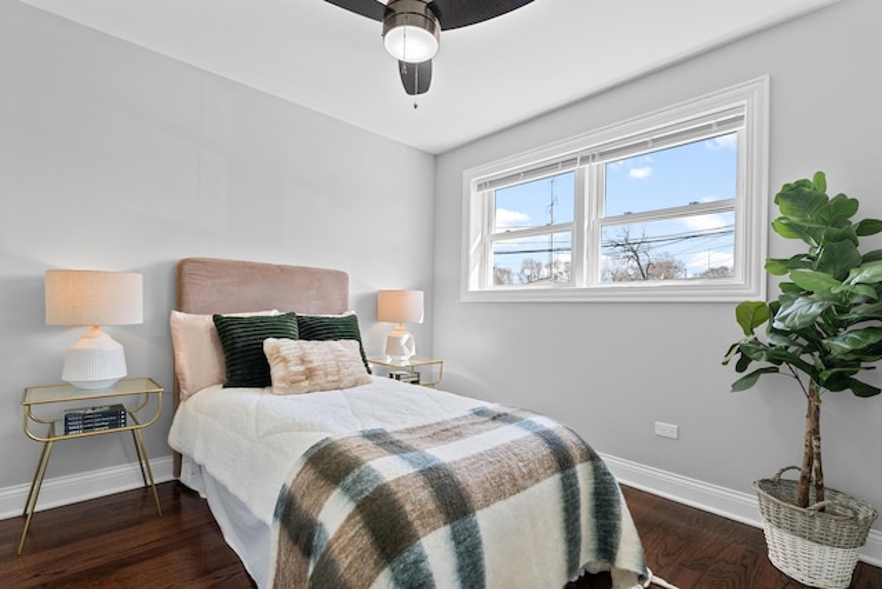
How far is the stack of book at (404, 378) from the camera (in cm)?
368.0
